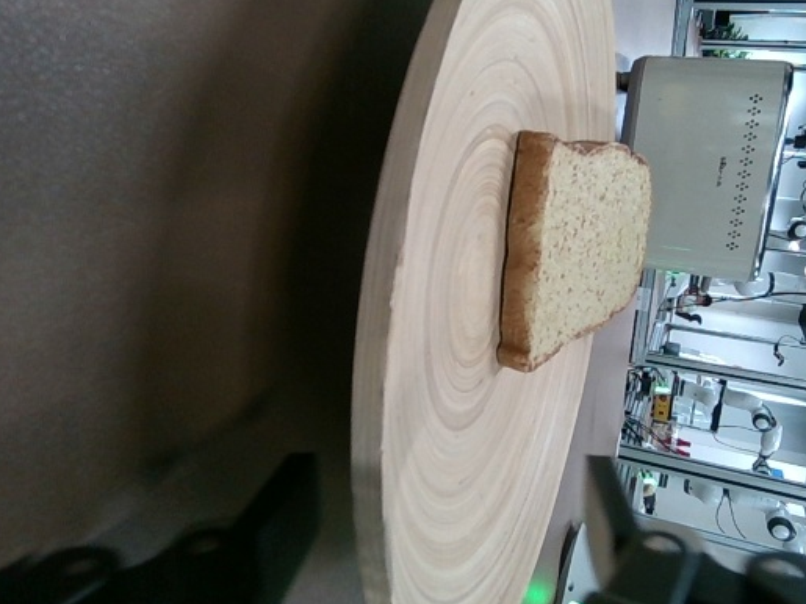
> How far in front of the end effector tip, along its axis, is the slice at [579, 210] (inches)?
6.2 inches
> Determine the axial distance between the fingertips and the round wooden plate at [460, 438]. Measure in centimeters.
9.3 centimeters
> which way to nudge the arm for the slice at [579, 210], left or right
right
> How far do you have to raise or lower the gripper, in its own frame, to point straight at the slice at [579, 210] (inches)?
up 3.2 inches
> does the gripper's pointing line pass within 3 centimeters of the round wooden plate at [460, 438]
yes
